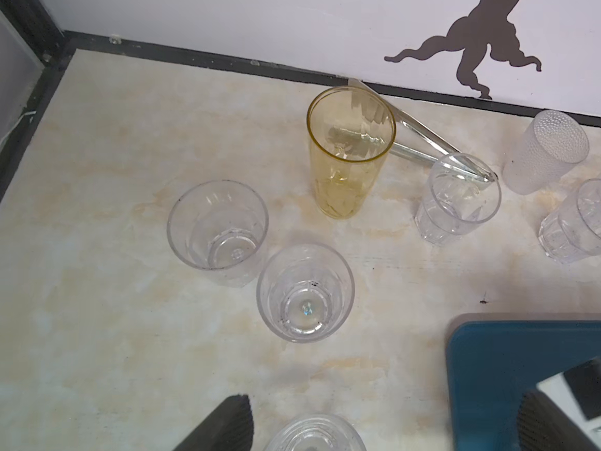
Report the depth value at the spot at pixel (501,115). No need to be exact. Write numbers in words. forty-nine centimetres
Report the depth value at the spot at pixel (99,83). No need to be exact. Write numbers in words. fifty-one centimetres
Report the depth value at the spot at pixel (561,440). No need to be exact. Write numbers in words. six centimetres
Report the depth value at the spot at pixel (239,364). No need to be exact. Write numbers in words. thirty-seven centimetres
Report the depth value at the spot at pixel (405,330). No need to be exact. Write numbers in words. thirty-seven centimetres
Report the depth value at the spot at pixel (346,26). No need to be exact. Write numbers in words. forty-eight centimetres
